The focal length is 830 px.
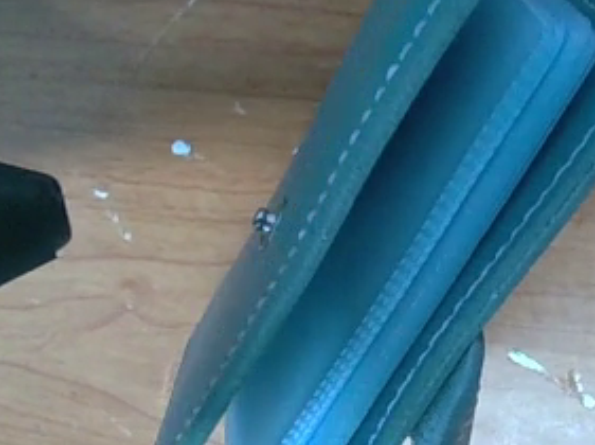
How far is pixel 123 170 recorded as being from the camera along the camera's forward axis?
0.205m

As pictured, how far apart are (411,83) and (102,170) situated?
12.4cm

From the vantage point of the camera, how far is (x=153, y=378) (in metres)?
0.212

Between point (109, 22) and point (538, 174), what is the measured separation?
0.133 meters

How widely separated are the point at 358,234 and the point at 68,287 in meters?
0.128

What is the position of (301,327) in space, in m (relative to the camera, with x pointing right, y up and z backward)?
(0.001, -0.015, -0.119)

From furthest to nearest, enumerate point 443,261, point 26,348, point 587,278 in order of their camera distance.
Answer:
point 26,348, point 587,278, point 443,261

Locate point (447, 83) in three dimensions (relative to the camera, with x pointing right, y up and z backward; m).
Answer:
(0.019, 0.017, -0.103)

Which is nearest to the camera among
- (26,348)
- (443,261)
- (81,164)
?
(443,261)

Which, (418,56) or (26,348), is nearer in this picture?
(418,56)

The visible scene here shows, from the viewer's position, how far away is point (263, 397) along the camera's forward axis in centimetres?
12.3

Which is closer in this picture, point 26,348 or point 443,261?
point 443,261

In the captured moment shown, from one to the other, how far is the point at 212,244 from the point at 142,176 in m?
0.024

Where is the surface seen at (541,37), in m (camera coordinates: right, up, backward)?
(0.026, 0.020, -0.087)

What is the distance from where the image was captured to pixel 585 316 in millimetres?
154

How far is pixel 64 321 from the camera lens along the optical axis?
224mm

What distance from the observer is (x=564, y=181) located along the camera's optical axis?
9.2cm

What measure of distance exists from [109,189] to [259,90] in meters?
0.049

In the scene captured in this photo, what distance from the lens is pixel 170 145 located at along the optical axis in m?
0.197

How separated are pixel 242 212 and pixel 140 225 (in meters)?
0.030

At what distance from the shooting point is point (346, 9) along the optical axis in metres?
0.170

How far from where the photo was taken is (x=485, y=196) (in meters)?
0.093
